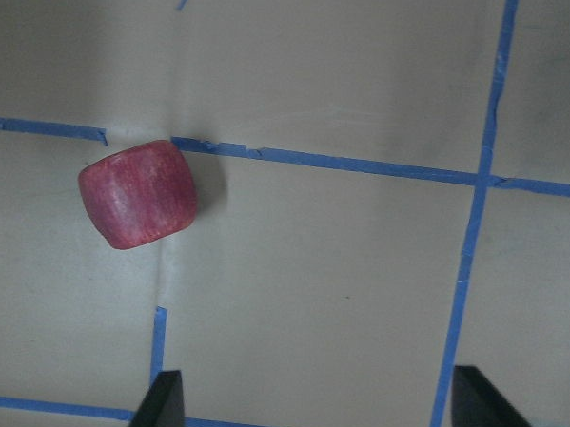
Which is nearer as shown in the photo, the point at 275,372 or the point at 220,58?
the point at 220,58

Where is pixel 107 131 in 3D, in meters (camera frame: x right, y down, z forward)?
(-0.140, -0.064, 0.348)

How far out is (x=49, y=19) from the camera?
1.101 ft

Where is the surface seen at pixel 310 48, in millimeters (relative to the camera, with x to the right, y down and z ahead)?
(20, -126, 340)

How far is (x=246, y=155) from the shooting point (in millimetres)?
351

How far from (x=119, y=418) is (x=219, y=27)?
1.111ft

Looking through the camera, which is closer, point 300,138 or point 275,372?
point 300,138

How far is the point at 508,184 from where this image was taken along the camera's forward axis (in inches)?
14.02

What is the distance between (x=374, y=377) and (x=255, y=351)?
0.344 feet

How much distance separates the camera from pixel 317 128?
1.143 feet

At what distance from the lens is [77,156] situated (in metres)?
0.351

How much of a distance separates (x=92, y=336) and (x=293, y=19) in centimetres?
30.5

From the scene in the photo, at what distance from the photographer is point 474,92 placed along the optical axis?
1.132 ft

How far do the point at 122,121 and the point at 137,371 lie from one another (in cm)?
21.0

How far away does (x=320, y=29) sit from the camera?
0.337 metres

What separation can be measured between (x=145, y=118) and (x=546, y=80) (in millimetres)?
314

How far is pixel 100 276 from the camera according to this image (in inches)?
14.38

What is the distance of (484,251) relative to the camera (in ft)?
1.194

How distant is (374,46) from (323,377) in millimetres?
274

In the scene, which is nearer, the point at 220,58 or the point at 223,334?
the point at 220,58

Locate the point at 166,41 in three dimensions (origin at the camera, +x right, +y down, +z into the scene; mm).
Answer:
(-91, -131, 338)
